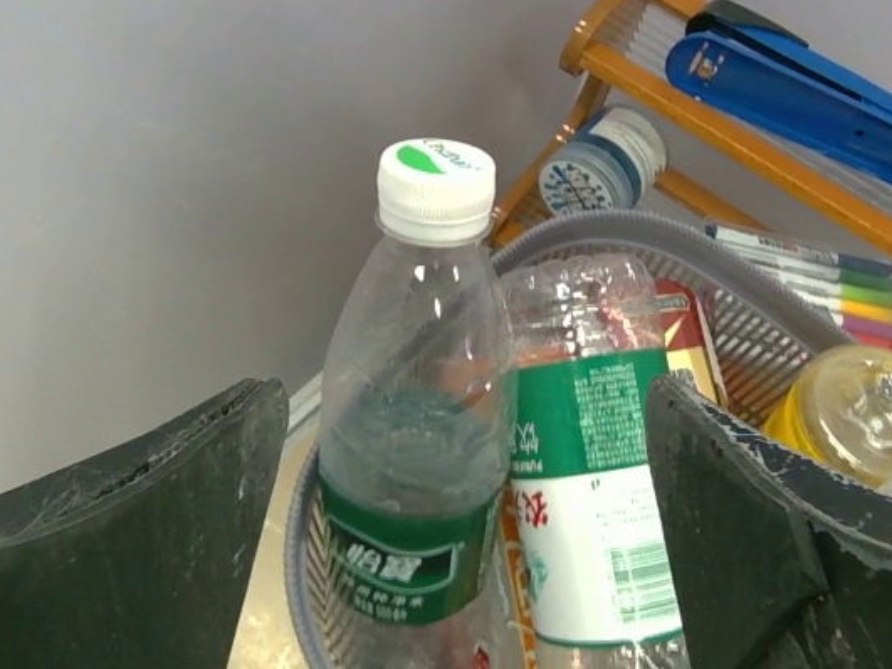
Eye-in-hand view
How far must the end effector move forward until its tips are level with the bottle @ 417,379? Tell me briefly. Approx. 4.1 cm.
From the tips of the fingers, how far forward along the approach axis is the blue stapler @ 743,64? Tell me briefly. 26.4 cm more.
hmm, the blue stapler @ 743,64... left of my hand or right? Tell me briefly. Right!
Relative to the hand, does the bottle @ 417,379 fall on the left or right? Tell me briefly. Looks like left.
